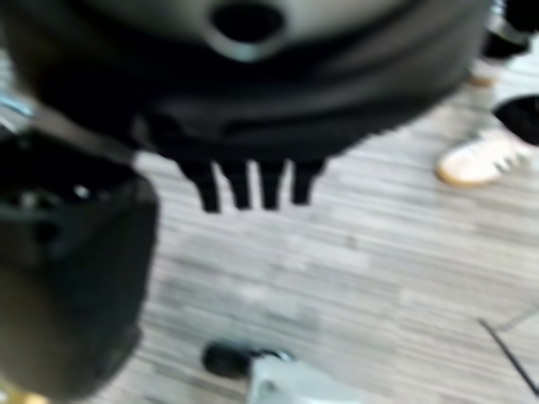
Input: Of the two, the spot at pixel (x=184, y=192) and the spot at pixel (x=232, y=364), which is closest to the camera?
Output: spot at pixel (x=232, y=364)
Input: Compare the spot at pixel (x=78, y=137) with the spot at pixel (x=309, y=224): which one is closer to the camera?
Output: spot at pixel (x=78, y=137)
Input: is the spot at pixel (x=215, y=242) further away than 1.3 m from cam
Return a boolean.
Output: false
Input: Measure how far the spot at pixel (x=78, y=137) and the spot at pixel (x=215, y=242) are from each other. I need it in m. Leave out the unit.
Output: 0.545
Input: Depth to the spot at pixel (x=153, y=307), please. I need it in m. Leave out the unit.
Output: 0.547
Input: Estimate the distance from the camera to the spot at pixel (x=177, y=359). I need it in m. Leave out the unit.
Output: 0.504
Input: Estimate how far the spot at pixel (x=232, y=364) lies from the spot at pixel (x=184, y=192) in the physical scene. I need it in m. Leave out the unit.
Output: 0.412
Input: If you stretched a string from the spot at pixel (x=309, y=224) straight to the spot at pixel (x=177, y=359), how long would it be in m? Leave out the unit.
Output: 0.397
